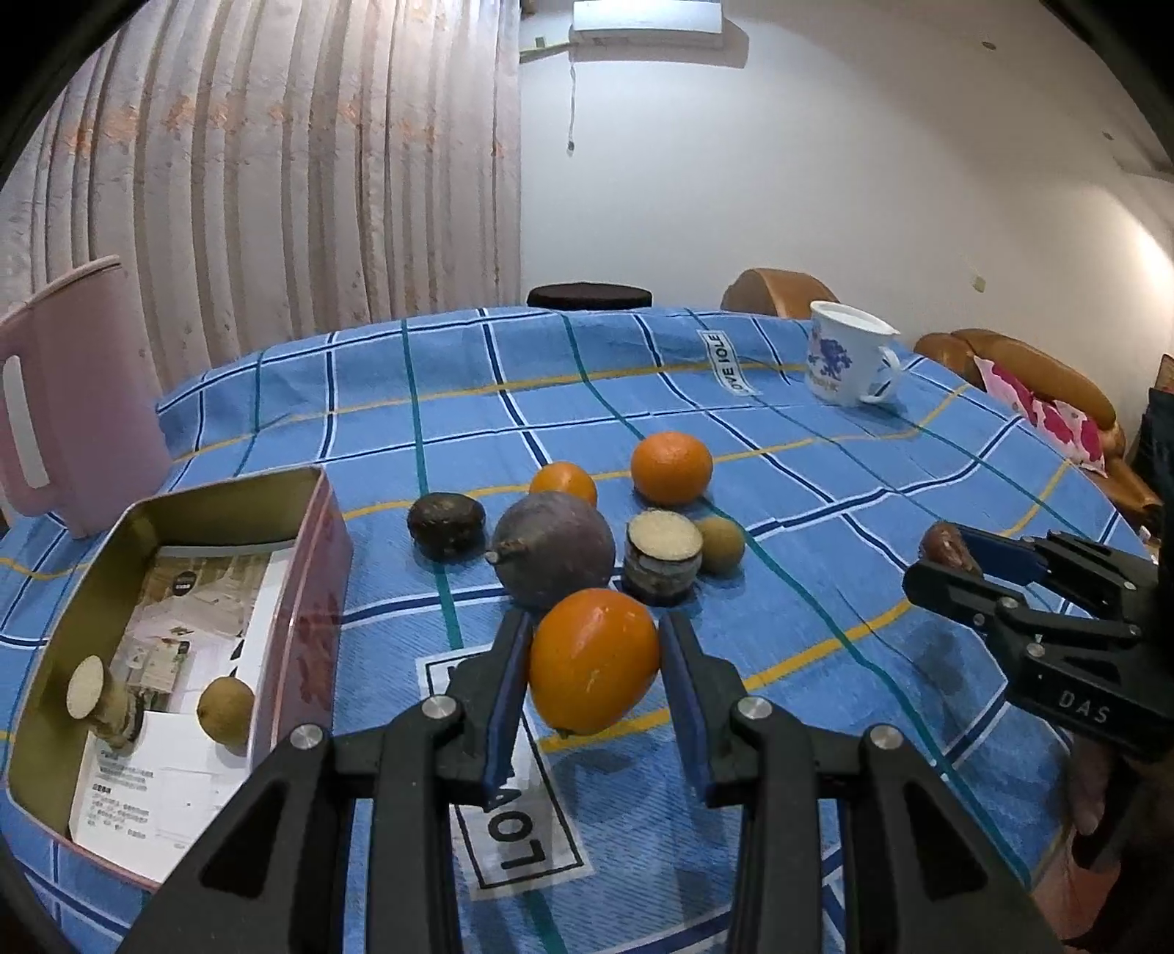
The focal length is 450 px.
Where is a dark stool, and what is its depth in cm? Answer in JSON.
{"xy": [577, 296], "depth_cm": 195.8}
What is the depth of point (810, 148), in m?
1.688
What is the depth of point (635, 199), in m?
2.104
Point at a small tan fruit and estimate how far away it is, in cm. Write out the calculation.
Pixel: (723, 544)
Edge pixels: (718, 516), (725, 574)
Size in pixels = √((725 - 718)² + (574 - 516)²) = 58 px
Real size ≈ 2.7 cm
Depth = focal length · real size / size in pixels = 450 · 2.7 / 58 = 20.9 cm
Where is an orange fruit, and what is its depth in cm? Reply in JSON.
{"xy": [596, 647], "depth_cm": 10.4}
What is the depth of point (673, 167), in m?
1.948
